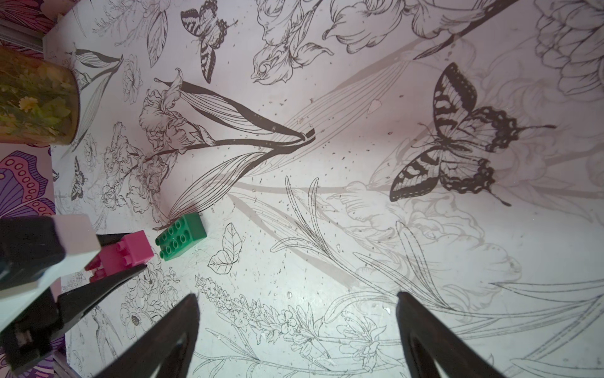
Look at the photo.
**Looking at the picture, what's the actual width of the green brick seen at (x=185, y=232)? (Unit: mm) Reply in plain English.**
For the green brick seen at (x=185, y=232), the width is 35 millimeters.

